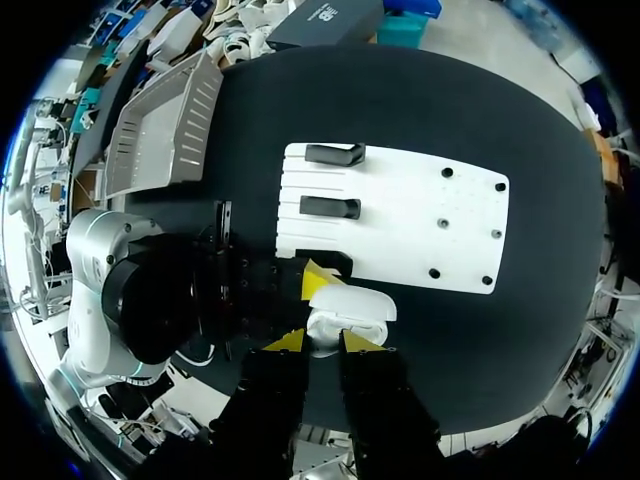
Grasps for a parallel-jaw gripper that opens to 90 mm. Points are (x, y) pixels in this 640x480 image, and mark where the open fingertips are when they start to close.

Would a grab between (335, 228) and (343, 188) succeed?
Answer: Yes

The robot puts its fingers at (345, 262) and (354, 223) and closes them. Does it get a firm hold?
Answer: No

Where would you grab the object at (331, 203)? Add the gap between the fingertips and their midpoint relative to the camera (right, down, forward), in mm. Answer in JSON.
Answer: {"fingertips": [[330, 225], [334, 189]], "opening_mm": 42, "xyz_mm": [9, -50, 237]}

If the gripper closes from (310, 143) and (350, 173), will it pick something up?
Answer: No

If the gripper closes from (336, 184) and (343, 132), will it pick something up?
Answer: Yes

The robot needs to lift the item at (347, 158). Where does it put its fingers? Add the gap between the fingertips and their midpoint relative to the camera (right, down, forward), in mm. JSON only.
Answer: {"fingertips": [[335, 175], [338, 141]], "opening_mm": 42, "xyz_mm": [14, -108, 227]}

